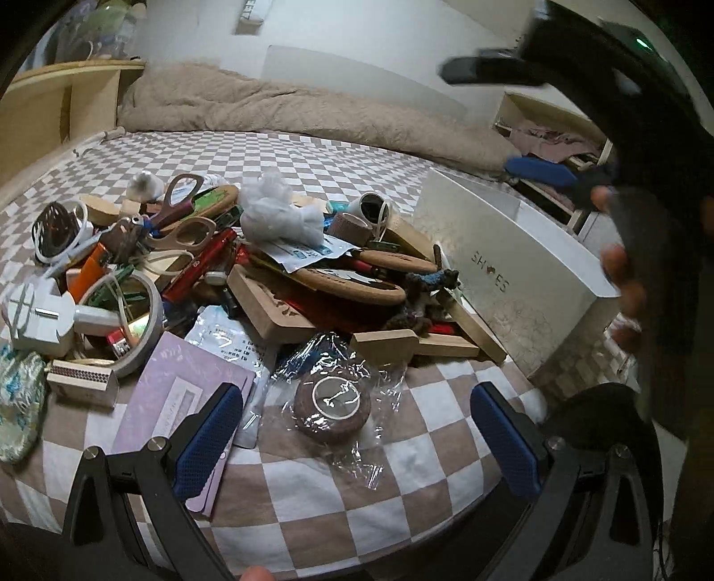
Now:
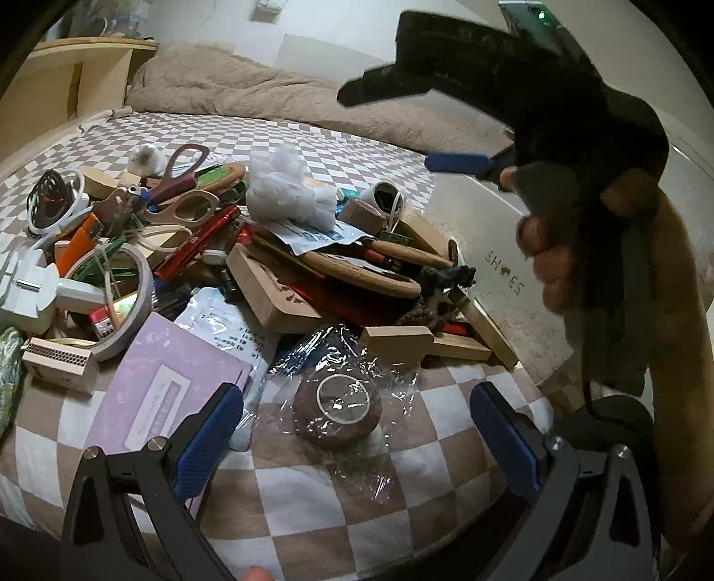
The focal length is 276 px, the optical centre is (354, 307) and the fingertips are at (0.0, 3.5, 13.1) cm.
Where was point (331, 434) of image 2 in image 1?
[325, 429]
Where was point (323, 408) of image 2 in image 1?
[318, 406]
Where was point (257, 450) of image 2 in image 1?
[263, 446]
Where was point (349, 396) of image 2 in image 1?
[341, 395]
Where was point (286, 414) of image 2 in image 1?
[287, 413]
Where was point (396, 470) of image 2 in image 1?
[389, 460]
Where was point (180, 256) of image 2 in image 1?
[185, 279]
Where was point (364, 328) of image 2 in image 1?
[353, 334]
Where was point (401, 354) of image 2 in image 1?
[388, 355]
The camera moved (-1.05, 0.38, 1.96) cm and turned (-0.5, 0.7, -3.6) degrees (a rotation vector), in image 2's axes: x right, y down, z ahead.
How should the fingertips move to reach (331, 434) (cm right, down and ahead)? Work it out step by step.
Match in image 1: (325, 429)
Lens distortion: too large to triangulate
Depth by eye: about 12.3 cm
Right of the camera: about -1.1 cm
Down from the camera: about 6.2 cm
From the fingertips = (right, down, depth) - fingertips = (-1.1, 6.2, 12.3) - (0.0, 3.5, 13.1) = (-1.1, 2.7, -0.8) cm
Between the fingers? no
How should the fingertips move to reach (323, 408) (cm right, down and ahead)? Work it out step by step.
Match in image 1: (318, 406)
Lens distortion: too large to triangulate
Depth by eye: about 13.1 cm
Right of the camera: about -1.5 cm
Down from the camera: about 5.1 cm
From the fingertips = (right, down, depth) - fingertips = (-1.5, 5.1, 13.1) - (0.0, 3.5, 13.1) = (-1.5, 1.6, 0.0) cm
Between the fingers? maybe
